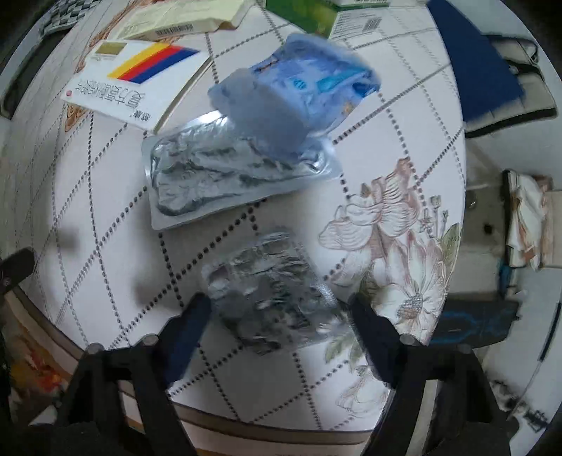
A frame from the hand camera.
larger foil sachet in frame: True
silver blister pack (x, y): x=270, y=291
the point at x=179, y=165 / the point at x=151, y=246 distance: 2.0 in
